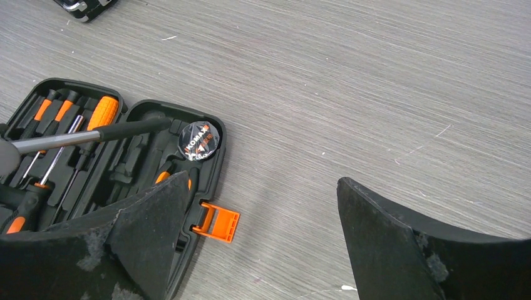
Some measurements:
Query: Are the fingertips left or right of the disc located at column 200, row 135 from this viewpoint?
A: left
B: right
Result: B
Query: Does the claw lie to the right of the orange latch here?
A: No
B: Yes
Result: B
Query: As seen in the frame, should the orange latch be carried up or down to reach the disc?
A: up
B: down
Result: A
Query: Assess: does a 26 mm forward motion of the gripper take the fingertips past the orange latch?
A: Yes
B: No
Result: B
